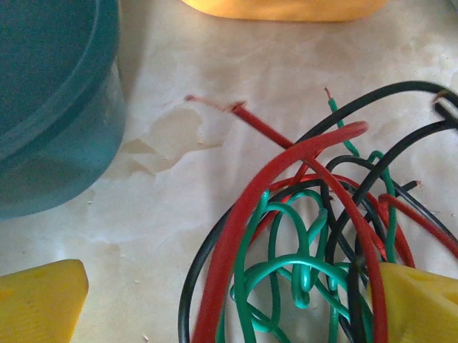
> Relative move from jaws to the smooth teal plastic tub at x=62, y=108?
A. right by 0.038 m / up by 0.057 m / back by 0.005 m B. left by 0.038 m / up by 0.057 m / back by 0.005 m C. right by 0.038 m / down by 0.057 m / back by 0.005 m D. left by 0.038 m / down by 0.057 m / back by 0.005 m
B
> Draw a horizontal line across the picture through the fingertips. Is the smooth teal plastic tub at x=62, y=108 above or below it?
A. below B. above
B
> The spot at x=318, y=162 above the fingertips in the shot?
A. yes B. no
A
